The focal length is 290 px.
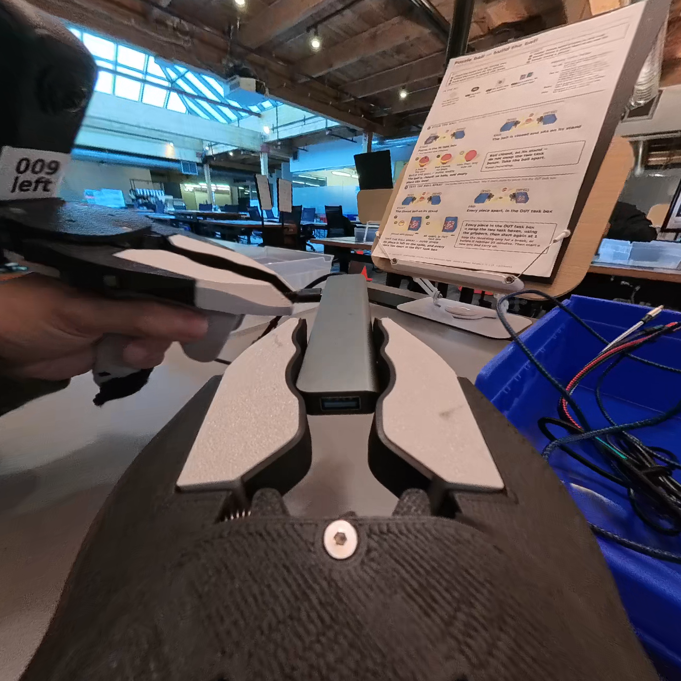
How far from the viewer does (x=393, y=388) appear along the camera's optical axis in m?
0.088

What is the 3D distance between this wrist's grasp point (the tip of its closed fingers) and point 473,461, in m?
0.091

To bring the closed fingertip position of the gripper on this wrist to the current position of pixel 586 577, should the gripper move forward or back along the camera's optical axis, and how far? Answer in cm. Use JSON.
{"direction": "back", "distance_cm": 9.6}

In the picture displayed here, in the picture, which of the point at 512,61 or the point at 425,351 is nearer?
the point at 425,351

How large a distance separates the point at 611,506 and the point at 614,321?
20.9cm

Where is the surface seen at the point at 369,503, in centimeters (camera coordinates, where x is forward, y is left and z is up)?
(19.1, -2.0, -10.9)

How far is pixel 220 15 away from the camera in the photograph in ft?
13.501

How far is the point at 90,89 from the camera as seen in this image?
14.4cm

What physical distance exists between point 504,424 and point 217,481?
73 mm

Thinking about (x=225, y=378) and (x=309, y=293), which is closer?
(x=225, y=378)

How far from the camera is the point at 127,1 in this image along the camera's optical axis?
368.5cm

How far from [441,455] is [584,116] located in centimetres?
57.4

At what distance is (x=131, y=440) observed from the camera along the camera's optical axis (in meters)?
0.234

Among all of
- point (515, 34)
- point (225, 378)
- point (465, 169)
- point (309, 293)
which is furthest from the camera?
point (515, 34)

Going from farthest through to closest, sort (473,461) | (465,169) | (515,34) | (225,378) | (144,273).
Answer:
(515,34) → (465,169) → (144,273) → (225,378) → (473,461)

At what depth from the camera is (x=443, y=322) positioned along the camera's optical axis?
53.1 cm

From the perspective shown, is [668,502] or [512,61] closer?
[668,502]

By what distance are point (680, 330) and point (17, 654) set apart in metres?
0.507

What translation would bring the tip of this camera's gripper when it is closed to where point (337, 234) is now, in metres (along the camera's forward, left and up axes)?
(4.630, 0.045, 1.762)

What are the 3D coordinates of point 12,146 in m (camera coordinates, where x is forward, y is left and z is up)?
(0.130, 0.150, 0.088)

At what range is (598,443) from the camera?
173 mm

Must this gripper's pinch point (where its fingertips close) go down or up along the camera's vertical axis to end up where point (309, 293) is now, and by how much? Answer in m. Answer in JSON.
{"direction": "up", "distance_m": 0.024}

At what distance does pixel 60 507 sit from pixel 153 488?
19.5 centimetres

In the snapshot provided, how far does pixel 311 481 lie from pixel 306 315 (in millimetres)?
371

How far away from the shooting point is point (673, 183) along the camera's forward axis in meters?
4.931

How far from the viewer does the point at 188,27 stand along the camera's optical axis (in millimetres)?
4151

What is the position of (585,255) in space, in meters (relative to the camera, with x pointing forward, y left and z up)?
(0.370, -0.317, 0.110)
